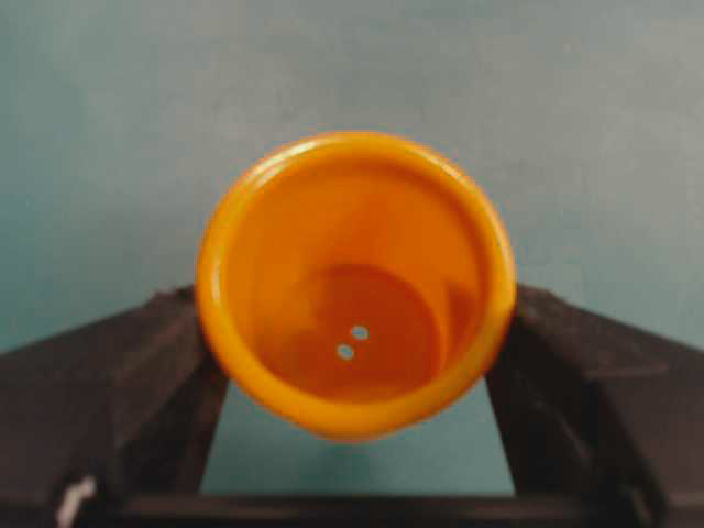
Compute the depth of point [99, 48] in camera coordinates. [cm] Digits only. 25.7
How far is it from point [639, 189] over to point [378, 94]? [cm] Digits only. 9.4
Let me know the depth of point [506, 47]. [cm] Digits only. 25.8
distance camera point [287, 340]
[cm] Digits only. 15.7
If I'm looking through this camera, how far away is point [508, 23]? [cm] Digits only. 26.3
In the actual world, point [287, 340] is how far from point [506, 47]? [cm] Digits only. 15.8
Give me the depth of point [152, 138]. [cm] Digits only. 24.1
